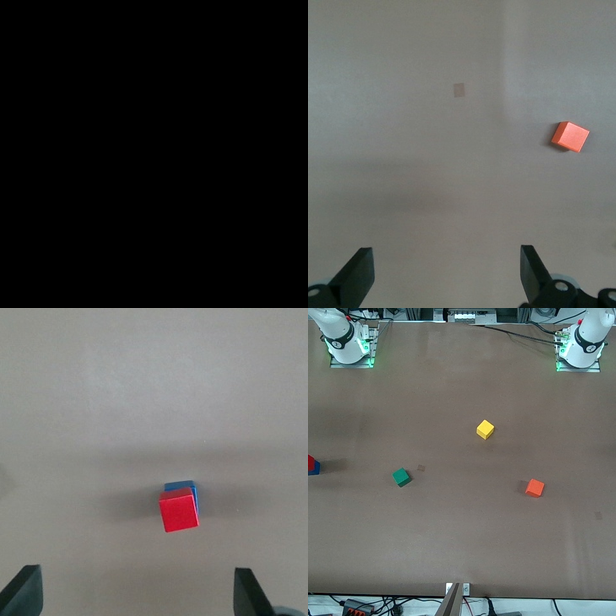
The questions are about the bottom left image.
the red block @ (179,511) lateral side relative to the gripper ... right
the red block @ (179,511) approach depth from the fingertips (cm) ... 29.3
